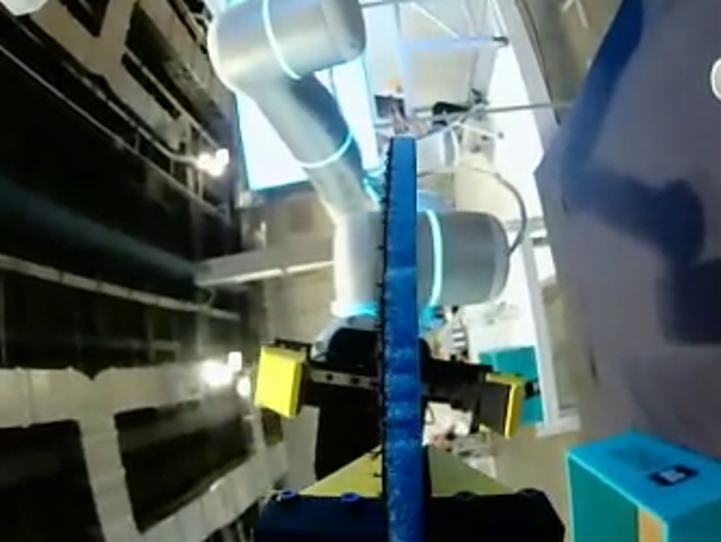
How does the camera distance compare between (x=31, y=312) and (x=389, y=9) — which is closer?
(x=389, y=9)

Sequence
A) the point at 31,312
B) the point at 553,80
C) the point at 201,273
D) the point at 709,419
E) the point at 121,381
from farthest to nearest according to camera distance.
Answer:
the point at 201,273
the point at 121,381
the point at 31,312
the point at 553,80
the point at 709,419

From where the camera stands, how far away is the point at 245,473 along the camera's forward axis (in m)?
6.93

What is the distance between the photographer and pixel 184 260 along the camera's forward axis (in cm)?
599.2

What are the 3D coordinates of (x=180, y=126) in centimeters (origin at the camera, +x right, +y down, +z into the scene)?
(-256.5, -200.1, 584.6)

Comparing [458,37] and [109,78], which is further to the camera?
[109,78]

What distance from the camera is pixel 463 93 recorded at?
406.8 cm

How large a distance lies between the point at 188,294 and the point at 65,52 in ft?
11.84

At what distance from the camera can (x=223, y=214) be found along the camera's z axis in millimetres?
6915

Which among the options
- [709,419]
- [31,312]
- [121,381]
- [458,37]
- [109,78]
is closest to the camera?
[709,419]

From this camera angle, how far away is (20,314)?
137.59 inches

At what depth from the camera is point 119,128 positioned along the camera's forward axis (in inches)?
186.14

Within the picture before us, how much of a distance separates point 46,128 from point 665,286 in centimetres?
513.4

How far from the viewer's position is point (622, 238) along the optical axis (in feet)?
2.18

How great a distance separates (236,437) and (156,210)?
12.221 feet

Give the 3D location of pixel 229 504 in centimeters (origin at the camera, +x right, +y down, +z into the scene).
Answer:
(-215.3, 365.2, 637.2)

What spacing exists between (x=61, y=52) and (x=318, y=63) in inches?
187.54

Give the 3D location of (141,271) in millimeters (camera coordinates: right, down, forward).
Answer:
(-2719, -1, 5199)

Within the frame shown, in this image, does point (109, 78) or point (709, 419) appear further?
point (109, 78)

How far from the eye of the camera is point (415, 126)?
3905 mm

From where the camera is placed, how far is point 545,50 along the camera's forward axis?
8.456ft

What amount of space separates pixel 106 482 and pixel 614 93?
5.62 m

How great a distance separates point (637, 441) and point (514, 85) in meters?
2.88
